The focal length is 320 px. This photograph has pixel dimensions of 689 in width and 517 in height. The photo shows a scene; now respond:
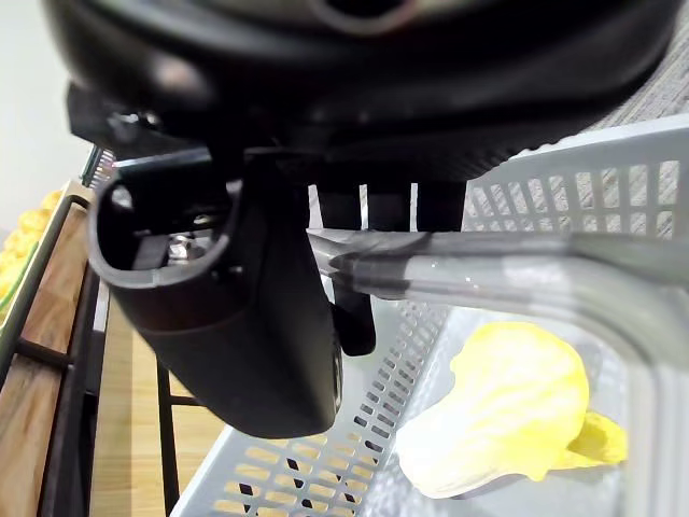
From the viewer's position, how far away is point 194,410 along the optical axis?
0.471m

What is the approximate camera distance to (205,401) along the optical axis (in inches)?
2.95

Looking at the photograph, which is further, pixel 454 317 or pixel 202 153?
pixel 454 317

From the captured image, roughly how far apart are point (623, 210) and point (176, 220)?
26.0 cm

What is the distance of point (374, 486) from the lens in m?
0.284

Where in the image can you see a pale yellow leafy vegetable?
(506,414)

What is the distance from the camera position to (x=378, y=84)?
46 millimetres

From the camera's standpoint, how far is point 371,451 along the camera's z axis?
281 mm

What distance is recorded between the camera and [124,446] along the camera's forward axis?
0.364 metres

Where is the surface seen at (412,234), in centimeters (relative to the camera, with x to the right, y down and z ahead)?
(1.4, -0.7, 7.9)

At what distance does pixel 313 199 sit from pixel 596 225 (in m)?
0.208

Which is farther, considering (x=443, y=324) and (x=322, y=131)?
(x=443, y=324)

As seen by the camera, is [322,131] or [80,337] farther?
[80,337]

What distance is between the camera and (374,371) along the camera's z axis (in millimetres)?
289

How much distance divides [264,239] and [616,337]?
0.200ft

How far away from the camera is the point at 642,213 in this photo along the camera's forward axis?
21.2 centimetres

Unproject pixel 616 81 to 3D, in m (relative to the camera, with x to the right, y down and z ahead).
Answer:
(0.040, -0.028, 0.049)

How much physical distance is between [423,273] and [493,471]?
0.232 meters
